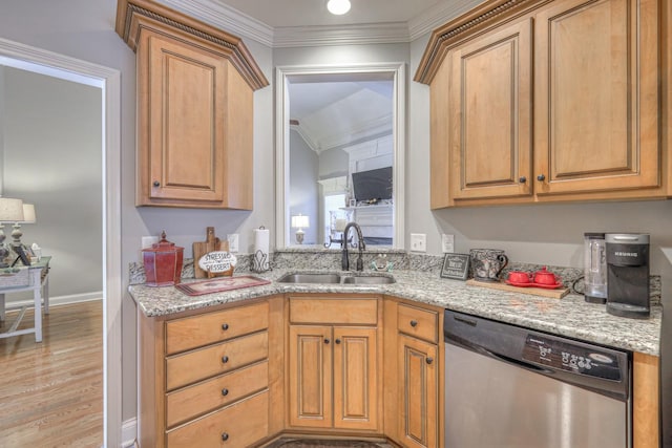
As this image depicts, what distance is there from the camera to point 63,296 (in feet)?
15.5

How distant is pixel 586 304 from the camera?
1.34 m

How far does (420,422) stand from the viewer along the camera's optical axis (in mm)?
1538

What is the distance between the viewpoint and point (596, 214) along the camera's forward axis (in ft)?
4.91

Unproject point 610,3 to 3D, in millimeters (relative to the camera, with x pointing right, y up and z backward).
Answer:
(1123, 902, -1237)

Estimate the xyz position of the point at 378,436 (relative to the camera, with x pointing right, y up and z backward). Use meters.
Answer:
(0.24, -1.21, -1.72)

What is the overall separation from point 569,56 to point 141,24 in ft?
6.81

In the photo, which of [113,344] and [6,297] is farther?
[6,297]

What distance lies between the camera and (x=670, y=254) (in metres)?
1.31

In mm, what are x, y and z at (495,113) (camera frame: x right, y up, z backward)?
(828, 574, -1574)

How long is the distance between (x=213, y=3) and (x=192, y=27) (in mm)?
590

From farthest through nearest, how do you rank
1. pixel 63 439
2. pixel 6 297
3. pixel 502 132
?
pixel 6 297, pixel 63 439, pixel 502 132

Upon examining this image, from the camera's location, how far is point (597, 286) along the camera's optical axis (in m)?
1.36

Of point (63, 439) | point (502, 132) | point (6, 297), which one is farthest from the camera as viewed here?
point (6, 297)

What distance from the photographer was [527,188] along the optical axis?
1.47 metres

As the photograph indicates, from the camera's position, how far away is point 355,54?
236 centimetres

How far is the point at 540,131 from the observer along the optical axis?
4.66ft

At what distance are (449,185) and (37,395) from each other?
3365mm

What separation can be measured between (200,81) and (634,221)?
7.68 feet

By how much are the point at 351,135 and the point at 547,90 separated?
16.3ft

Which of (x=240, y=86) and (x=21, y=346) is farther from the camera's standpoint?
(x=21, y=346)

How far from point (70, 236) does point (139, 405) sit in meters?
4.55
